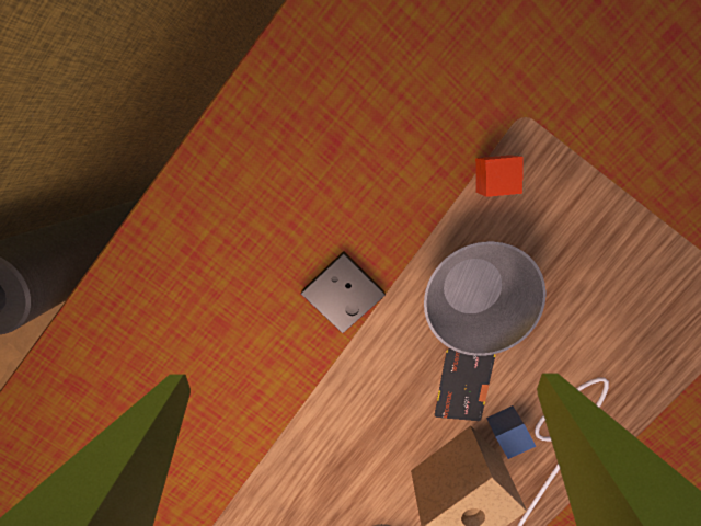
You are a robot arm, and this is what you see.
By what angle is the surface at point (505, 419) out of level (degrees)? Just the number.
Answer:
90
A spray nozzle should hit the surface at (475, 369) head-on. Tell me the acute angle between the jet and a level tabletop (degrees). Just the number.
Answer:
90
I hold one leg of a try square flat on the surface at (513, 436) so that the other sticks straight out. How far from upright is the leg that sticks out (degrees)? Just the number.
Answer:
1
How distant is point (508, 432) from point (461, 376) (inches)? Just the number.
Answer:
2.9
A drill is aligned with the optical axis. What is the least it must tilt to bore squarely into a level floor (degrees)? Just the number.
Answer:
16
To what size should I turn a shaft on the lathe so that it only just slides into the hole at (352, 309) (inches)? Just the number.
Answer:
0.6
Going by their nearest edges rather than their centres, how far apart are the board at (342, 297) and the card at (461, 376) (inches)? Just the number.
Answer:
3.8
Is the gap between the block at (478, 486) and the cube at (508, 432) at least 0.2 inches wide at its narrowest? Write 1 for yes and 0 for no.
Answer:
1
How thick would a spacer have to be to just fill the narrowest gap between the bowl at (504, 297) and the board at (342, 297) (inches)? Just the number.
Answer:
1.8
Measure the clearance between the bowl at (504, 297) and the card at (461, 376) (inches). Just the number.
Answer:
1.5
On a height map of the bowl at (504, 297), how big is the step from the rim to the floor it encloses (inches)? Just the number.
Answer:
1.6
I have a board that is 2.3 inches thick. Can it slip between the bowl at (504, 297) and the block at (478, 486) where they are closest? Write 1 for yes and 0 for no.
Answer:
1
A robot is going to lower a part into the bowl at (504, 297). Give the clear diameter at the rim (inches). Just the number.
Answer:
4.3
